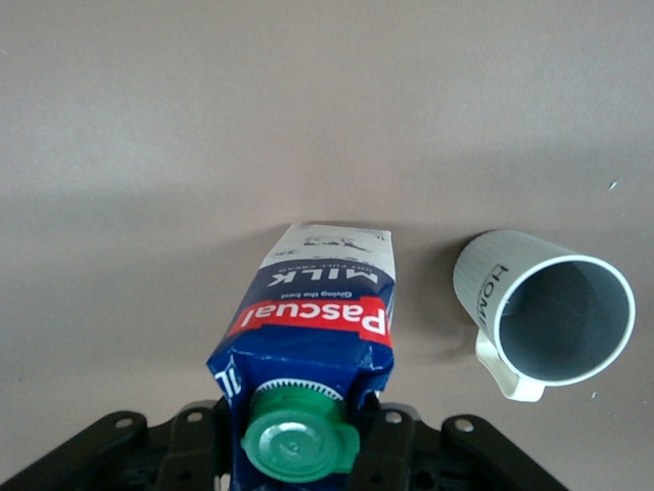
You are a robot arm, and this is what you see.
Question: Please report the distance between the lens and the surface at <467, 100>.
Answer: 11.4 inches.

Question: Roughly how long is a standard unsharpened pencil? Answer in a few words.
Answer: About 19 centimetres

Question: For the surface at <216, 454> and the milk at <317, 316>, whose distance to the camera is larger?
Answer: The milk at <317, 316> is the farther one.

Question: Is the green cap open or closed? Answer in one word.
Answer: Closed

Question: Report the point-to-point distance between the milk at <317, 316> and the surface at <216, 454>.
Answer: Best guess: 2.0 inches.

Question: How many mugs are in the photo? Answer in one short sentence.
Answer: There is one mug.

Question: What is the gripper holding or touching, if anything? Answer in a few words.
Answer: A blue and white milk carton

